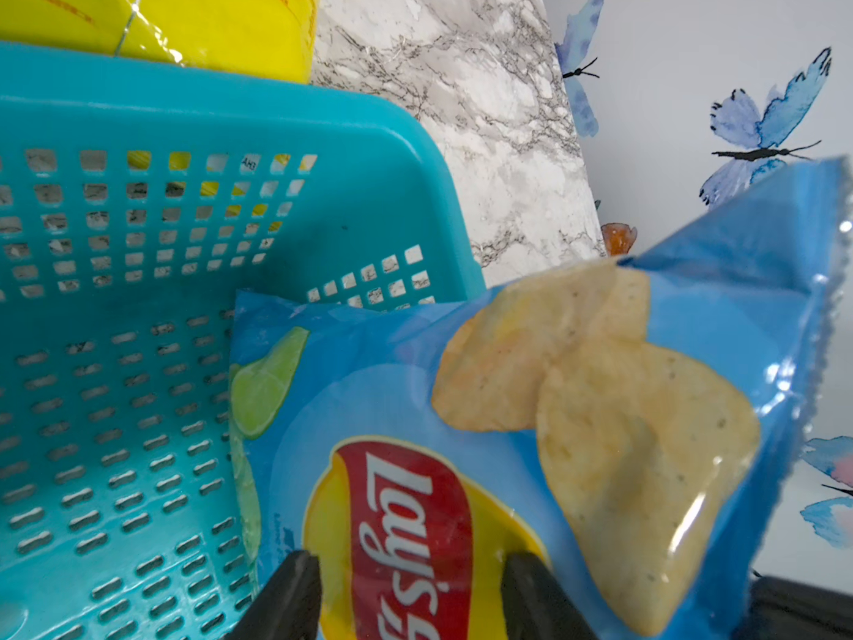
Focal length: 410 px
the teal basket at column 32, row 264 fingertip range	5.8 in
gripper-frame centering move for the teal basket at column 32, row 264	left by 4.8 in, up by 1.9 in
